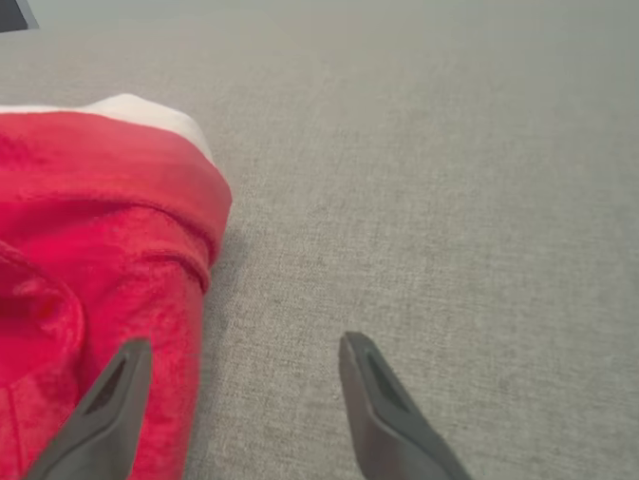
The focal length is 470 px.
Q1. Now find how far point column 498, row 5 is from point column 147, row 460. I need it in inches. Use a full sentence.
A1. The direct distance between point column 147, row 460 and point column 498, row 5 works out to 12.9 in.

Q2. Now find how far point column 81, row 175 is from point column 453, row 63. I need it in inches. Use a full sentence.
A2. The direct distance between point column 453, row 63 and point column 81, row 175 works out to 8.0 in.

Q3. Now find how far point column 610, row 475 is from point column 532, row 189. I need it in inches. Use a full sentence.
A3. The direct distance between point column 532, row 189 and point column 610, row 475 works out to 4.0 in.

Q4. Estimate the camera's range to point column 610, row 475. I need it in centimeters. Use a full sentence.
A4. From the lens, point column 610, row 475 is about 11.9 cm away.

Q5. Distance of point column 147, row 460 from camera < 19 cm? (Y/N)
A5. Y

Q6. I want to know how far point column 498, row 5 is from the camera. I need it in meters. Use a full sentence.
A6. Seen from the camera, point column 498, row 5 lies at a depth of 0.325 m.

